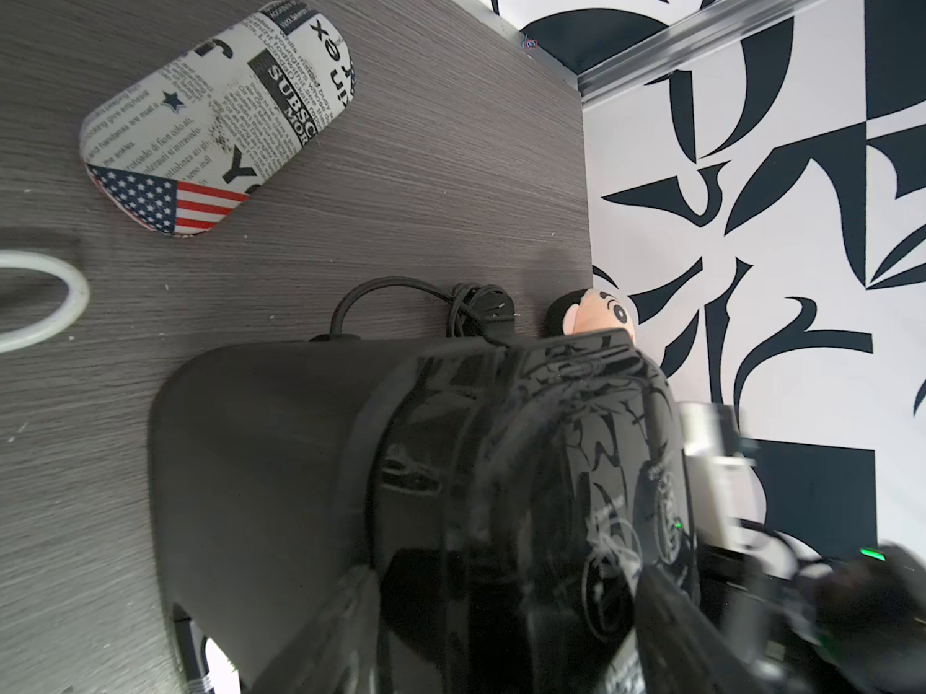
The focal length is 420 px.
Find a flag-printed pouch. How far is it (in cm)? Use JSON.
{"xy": [198, 132], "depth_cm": 20.5}
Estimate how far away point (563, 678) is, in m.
0.079
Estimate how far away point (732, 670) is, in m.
0.073
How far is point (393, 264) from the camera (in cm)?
33.4
